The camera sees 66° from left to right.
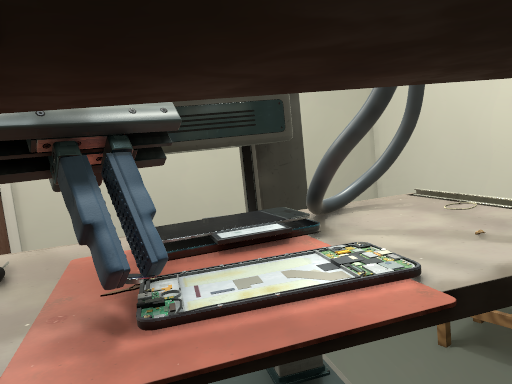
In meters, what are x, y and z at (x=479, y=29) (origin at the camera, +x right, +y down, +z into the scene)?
(0.056, -0.041, 0.100)

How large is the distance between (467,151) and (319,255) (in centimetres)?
197.4

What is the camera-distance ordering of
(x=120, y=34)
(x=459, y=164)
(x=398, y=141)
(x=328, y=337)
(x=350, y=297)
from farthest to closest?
(x=459, y=164), (x=398, y=141), (x=350, y=297), (x=328, y=337), (x=120, y=34)

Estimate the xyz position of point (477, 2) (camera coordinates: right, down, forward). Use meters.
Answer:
(0.043, -0.037, 0.078)

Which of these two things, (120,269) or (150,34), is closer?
(150,34)

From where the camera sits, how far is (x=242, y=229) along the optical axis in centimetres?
35.3

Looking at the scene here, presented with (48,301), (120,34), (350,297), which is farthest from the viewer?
(48,301)

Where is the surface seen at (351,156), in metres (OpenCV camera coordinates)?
(0.651, -0.242, 2.704)

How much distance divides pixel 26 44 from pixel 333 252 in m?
0.237

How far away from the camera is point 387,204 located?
0.488 metres

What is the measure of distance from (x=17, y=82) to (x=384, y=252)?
227 millimetres

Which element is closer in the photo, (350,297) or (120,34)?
(120,34)

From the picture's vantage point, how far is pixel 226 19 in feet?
0.237

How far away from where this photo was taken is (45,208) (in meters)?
2.221

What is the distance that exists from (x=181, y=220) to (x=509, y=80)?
182.4 centimetres

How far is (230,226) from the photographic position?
0.358 meters

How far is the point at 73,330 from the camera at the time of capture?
0.204m

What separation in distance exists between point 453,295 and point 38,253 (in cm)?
38.9

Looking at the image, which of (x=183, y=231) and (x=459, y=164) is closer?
(x=183, y=231)

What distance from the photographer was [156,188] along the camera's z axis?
2374 mm

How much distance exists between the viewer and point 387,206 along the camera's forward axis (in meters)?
0.474

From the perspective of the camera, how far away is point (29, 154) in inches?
8.58
